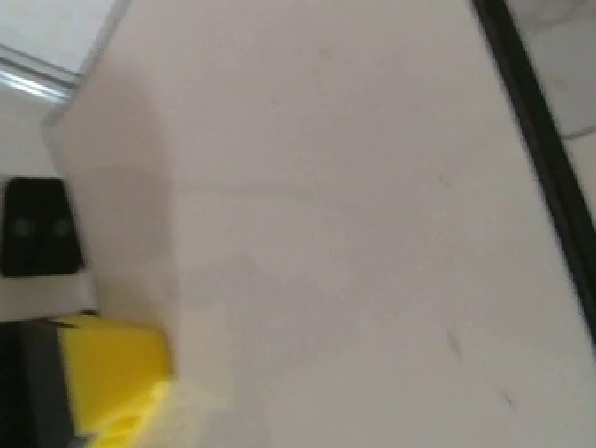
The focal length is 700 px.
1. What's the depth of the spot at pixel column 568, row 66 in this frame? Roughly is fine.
48 cm
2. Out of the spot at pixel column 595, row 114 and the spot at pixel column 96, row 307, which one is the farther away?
the spot at pixel column 595, row 114
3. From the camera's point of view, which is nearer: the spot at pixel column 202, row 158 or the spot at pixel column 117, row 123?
the spot at pixel column 202, row 158
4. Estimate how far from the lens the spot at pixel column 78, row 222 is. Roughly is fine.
28 cm
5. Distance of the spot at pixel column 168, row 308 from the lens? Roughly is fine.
21 cm
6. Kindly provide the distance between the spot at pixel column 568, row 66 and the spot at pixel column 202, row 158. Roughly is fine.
37 cm
